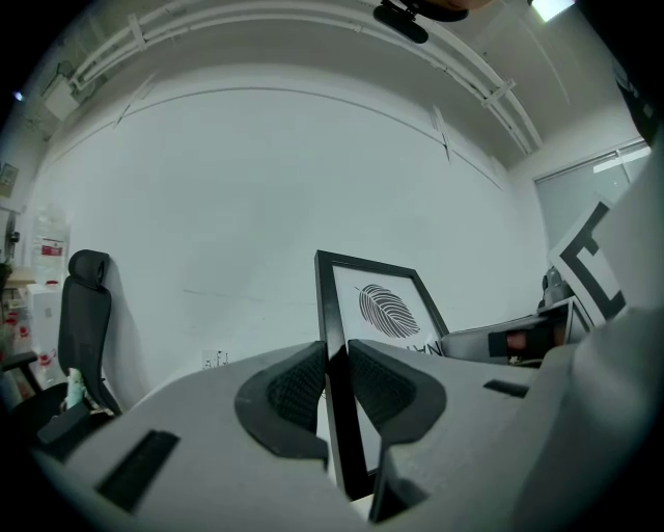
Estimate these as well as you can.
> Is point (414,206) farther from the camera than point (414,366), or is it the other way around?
Point (414,206).
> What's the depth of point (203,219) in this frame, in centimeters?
About 49.2 cm.
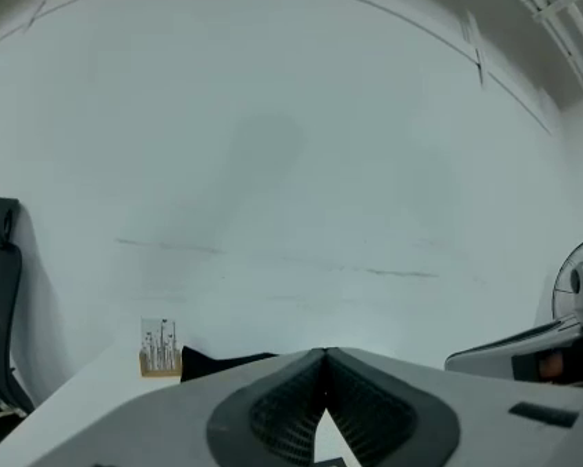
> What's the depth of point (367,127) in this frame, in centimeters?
About 61.0 cm.
